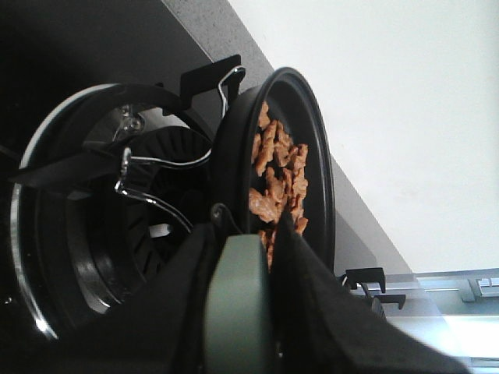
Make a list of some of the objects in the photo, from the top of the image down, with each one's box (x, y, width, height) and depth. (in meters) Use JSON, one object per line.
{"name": "brown meat piece", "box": [258, 101, 13, 29], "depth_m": 0.260}
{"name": "brown meat piece", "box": [276, 120, 17, 29], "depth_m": 0.269}
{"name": "brown meat piece", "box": [251, 133, 10, 31], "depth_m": 0.244}
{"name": "brown meat piece", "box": [255, 139, 19, 38], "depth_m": 0.244}
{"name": "brown meat piece", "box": [274, 142, 15, 26], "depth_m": 0.265}
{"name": "brown meat piece", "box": [291, 144, 17, 28], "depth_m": 0.276}
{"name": "brown meat piece", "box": [265, 167, 20, 36], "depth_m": 0.256}
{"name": "brown meat piece", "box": [292, 168, 16, 30], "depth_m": 0.276}
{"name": "brown meat piece", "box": [282, 168, 10, 28], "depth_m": 0.265}
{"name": "brown meat piece", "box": [249, 188, 30, 35], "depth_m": 0.240}
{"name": "brown meat piece", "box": [296, 217, 13, 18], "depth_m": 0.282}
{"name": "brown meat piece", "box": [267, 228, 10, 42], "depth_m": 0.239}

